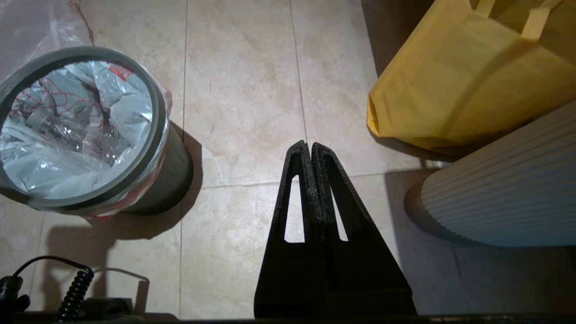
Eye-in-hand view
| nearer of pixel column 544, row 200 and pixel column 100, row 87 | pixel column 544, row 200 |
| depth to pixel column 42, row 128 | 461 mm |
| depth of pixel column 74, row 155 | 467 mm |
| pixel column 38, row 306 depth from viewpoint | 611 mm |
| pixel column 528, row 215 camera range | 393 mm |
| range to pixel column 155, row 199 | 574 mm |
